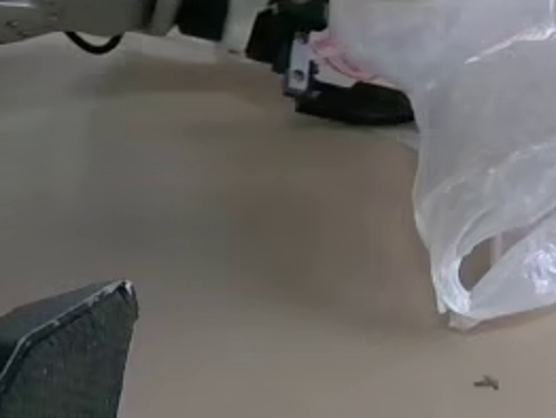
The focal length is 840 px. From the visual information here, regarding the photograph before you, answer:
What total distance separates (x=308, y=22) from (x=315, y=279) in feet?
0.436

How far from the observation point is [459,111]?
0.320 meters

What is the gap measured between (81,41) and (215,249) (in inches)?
7.24

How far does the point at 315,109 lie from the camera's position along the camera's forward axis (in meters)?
0.405

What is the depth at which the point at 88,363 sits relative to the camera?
8.6 cm

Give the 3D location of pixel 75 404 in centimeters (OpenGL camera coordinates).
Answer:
(-1.9, -1.9, -8.2)

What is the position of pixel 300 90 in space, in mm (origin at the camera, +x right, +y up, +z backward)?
(11, 54, -387)

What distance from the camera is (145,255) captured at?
1.027 feet

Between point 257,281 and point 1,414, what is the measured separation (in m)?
0.232

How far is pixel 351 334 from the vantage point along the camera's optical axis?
0.901 ft

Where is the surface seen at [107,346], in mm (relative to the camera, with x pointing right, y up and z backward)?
(-18, -15, -92)

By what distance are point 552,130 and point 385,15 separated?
0.107 metres

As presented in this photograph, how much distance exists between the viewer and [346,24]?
0.389 metres

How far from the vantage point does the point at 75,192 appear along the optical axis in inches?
13.92

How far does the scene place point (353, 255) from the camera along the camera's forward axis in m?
0.311

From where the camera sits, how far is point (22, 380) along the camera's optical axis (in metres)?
0.072
